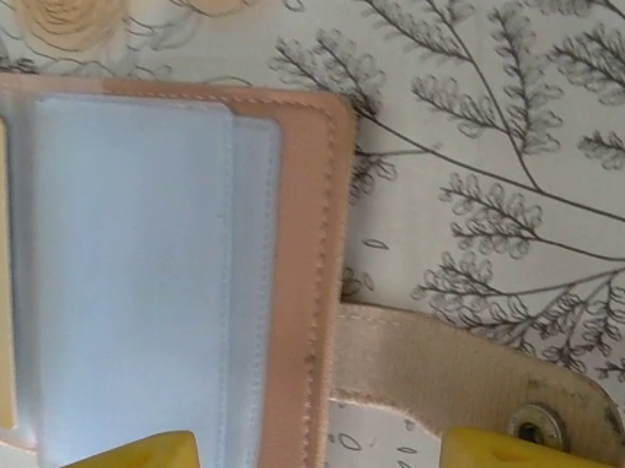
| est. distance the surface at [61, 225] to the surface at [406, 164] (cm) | 8 |
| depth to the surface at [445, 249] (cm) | 11 |
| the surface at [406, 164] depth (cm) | 11 |
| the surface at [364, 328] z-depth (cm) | 11 |
